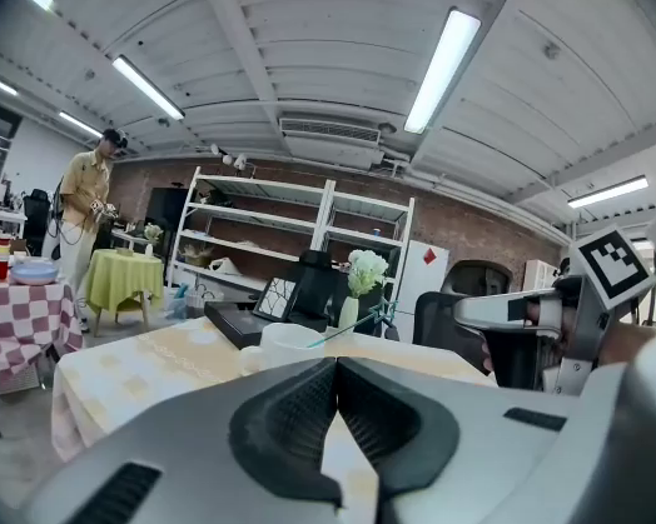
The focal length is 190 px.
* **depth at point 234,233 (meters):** 2.78
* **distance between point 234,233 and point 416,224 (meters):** 2.78
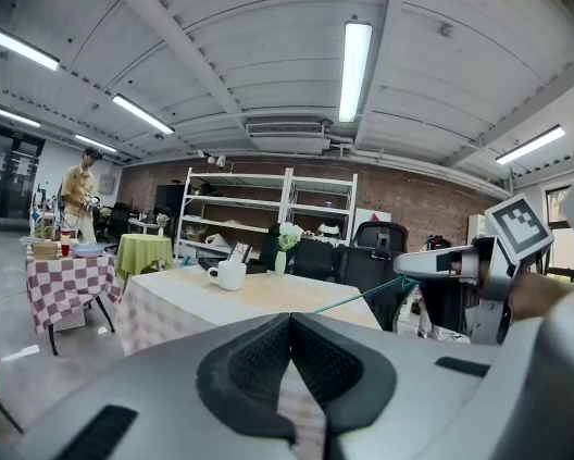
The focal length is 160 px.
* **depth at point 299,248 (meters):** 2.00
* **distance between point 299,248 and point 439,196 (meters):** 2.94
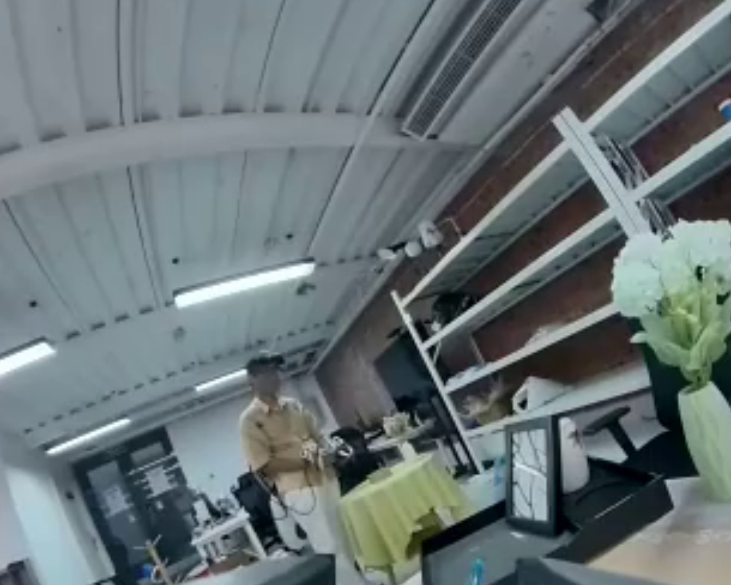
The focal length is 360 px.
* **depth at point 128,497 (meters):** 4.39
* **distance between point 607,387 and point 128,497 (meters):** 6.09
